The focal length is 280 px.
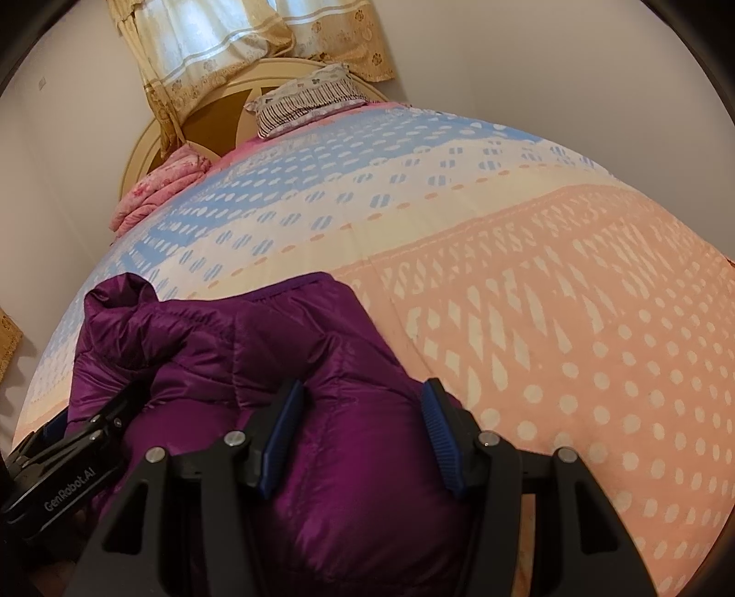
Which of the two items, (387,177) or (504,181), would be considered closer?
(504,181)

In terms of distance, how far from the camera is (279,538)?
0.186ft

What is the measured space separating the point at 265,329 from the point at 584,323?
165 mm

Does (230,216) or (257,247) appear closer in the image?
(257,247)

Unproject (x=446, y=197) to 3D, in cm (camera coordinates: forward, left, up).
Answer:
(25.6, -8.8, 11.8)

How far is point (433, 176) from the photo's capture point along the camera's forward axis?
297 mm

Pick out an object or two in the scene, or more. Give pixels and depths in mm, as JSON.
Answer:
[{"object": "jacket", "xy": [275, 376], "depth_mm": 113}]

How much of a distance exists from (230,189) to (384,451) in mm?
656

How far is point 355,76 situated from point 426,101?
1.563ft

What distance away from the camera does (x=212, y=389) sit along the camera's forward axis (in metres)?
0.106

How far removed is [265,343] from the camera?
4.47 inches

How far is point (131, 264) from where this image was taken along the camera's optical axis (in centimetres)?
49.6

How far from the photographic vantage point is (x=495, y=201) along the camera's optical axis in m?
0.226

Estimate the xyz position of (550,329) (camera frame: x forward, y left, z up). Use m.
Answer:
(0.127, -0.104, -0.008)

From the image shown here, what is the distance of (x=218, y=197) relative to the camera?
0.547m

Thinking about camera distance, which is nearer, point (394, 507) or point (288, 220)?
point (394, 507)

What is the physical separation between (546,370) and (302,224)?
0.280m

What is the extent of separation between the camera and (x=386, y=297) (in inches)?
7.42
